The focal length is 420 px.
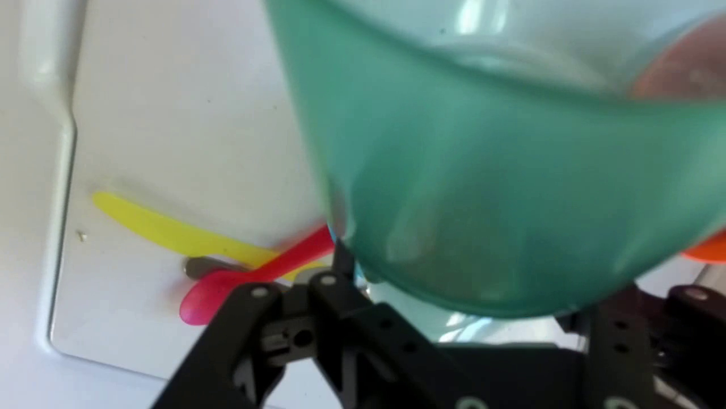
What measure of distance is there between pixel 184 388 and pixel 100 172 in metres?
0.230

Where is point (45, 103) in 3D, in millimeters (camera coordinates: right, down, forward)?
(-191, -61, 248)

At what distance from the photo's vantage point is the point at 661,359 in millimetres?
115

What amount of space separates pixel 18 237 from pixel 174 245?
10.1cm

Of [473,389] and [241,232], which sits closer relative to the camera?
[473,389]

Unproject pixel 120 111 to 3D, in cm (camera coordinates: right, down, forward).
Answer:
(-14.6, -5.7, 24.8)

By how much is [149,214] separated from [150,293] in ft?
0.198

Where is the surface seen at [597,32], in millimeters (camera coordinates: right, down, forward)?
(134, -101, 241)

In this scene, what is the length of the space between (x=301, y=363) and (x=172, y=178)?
0.163 m

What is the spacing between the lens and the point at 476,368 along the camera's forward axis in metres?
0.088

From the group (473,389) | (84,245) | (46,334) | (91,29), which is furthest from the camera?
(46,334)

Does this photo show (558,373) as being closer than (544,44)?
Yes

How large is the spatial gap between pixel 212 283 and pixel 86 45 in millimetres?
157

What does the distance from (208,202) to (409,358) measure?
21.7cm

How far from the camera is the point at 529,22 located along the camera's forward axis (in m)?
0.239

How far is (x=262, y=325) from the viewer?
0.103m

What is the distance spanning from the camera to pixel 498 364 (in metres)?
0.090

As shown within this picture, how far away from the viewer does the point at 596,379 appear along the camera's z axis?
0.075m

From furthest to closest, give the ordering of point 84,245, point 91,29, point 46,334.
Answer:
1. point 46,334
2. point 84,245
3. point 91,29

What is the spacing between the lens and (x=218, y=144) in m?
0.255

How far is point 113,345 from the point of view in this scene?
0.304 meters

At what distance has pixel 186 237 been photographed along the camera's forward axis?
27.4 centimetres
